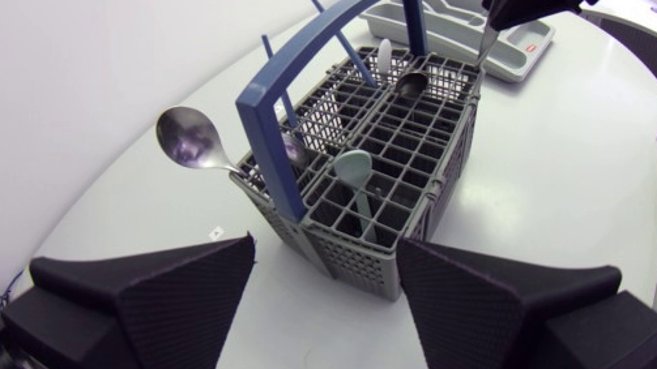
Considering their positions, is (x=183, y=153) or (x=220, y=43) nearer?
(x=183, y=153)

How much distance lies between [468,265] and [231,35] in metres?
0.72

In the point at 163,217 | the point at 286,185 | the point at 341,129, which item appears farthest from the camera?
the point at 163,217

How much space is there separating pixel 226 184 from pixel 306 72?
0.27 meters

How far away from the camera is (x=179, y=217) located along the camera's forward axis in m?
0.38

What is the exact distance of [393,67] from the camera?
0.28 metres

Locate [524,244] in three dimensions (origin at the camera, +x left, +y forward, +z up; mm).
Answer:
(-201, 253, -65)

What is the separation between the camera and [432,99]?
237mm

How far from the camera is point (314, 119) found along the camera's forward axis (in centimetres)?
25.3

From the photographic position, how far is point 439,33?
1.671 ft

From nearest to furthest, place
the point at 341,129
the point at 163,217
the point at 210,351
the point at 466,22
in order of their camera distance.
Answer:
the point at 210,351
the point at 341,129
the point at 163,217
the point at 466,22

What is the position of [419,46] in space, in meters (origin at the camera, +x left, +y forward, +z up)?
(-0.094, 0.270, 0.141)

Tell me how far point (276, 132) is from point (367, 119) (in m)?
0.11

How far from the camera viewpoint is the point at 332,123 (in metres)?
0.25

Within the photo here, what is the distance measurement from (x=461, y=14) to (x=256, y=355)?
73.5 centimetres

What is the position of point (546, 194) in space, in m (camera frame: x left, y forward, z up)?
(-0.253, 0.276, -0.016)

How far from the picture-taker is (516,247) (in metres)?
0.25

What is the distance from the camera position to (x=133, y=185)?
0.45 metres

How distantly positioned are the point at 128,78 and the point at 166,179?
0.26 meters

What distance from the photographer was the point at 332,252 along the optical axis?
206mm

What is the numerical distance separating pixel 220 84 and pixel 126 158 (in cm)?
26.2

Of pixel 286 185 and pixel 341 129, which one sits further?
pixel 341 129

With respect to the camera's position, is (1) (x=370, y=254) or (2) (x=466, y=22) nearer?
(1) (x=370, y=254)
